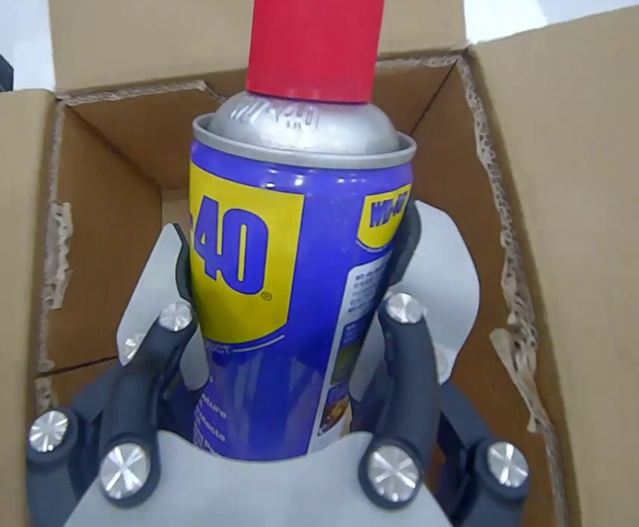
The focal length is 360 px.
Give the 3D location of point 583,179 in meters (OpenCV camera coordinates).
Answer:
(0.117, -0.037, 0.160)

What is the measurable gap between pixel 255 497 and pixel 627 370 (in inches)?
6.37

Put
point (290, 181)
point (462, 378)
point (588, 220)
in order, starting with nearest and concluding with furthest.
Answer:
point (290, 181) < point (588, 220) < point (462, 378)

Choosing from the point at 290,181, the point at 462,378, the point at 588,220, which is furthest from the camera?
the point at 462,378

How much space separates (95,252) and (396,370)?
0.20 meters

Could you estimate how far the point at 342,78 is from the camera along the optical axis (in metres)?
0.09

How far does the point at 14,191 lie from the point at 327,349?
0.587 ft

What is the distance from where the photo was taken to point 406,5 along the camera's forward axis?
17.6 centimetres

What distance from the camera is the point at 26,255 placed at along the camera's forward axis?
0.16m

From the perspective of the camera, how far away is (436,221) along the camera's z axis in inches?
4.21

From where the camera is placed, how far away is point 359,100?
0.09 metres

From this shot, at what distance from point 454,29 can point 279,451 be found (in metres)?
0.21

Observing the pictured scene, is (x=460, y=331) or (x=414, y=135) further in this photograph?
(x=414, y=135)

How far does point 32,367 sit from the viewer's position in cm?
15.4

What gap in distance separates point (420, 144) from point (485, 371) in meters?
0.15

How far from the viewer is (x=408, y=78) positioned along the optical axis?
0.20 metres

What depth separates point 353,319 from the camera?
0.11 metres

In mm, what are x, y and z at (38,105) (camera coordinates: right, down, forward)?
(-155, -86, 166)

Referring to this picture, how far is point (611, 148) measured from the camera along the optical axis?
15.7cm

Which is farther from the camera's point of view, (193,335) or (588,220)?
(588,220)

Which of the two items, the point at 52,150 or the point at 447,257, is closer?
the point at 447,257

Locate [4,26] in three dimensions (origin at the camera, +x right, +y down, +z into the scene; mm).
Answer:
(-1064, -800, 955)

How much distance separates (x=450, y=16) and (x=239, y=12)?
0.11m
